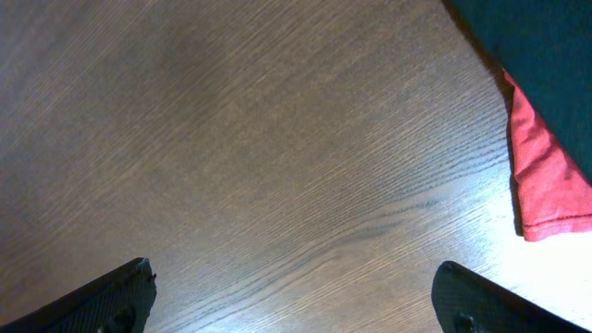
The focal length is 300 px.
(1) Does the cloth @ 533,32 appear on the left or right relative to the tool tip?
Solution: Going by the photo, right.
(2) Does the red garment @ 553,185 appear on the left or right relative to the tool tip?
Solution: Going by the photo, right.
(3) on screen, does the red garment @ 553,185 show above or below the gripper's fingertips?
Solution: In the image, the red garment @ 553,185 is above the gripper's fingertips.
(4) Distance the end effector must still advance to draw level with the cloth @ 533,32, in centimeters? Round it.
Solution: Approx. 15 cm.
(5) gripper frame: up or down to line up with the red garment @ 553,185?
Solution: Go down.
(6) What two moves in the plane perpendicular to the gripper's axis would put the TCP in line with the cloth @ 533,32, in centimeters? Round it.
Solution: Move 16 cm to the right and 7 cm up.
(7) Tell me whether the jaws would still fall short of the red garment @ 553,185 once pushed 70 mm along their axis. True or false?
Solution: True
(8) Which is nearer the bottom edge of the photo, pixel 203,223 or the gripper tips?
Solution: The gripper tips are closer to the bottom edge than pixel 203,223.
